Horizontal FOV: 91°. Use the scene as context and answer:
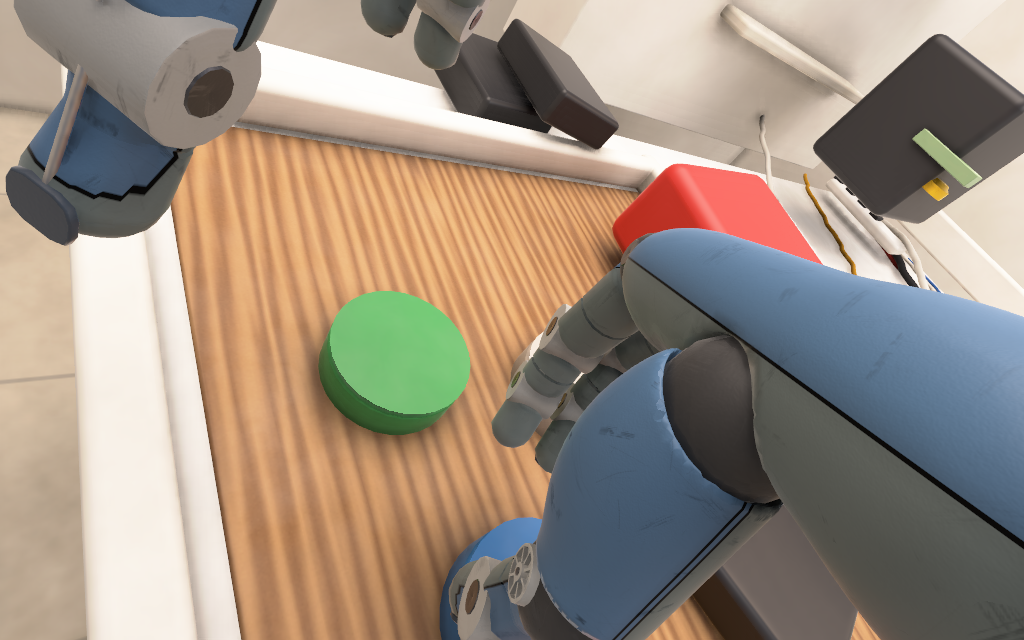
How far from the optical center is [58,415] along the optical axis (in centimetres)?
88.2

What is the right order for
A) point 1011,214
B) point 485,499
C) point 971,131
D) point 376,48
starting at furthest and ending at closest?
1. point 1011,214
2. point 376,48
3. point 971,131
4. point 485,499

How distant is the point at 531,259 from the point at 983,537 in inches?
21.34

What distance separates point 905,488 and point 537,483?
0.363 meters

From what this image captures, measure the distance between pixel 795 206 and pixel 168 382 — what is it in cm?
143.5

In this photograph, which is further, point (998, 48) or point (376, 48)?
point (998, 48)

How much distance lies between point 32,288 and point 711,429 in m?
1.305

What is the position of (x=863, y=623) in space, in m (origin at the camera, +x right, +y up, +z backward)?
(0.354, -0.306, -0.511)

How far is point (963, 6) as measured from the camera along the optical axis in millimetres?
1278

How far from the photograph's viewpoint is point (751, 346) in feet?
0.349

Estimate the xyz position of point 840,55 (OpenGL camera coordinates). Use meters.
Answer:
(0.803, 0.646, -1.240)

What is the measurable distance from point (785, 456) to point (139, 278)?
370mm

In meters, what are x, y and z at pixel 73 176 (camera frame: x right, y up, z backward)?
(-0.090, 0.030, -0.105)

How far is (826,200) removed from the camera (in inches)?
61.19

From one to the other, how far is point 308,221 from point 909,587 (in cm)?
47.1

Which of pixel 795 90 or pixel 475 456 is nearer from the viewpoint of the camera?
pixel 475 456

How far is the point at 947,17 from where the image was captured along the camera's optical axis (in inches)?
50.79

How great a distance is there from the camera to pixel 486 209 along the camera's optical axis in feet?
1.993

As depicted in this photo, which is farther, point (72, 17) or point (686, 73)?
point (686, 73)

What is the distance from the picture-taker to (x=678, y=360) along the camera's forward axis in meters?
0.119

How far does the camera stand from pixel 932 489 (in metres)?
0.066

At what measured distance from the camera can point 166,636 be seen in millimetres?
230

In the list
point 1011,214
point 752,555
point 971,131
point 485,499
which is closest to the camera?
point 485,499
